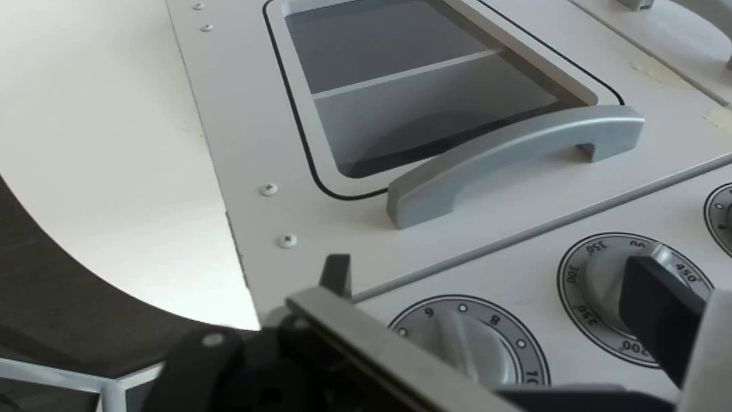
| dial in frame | Yes |
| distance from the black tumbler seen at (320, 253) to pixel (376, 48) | Not in this picture |
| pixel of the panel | (508, 273) |
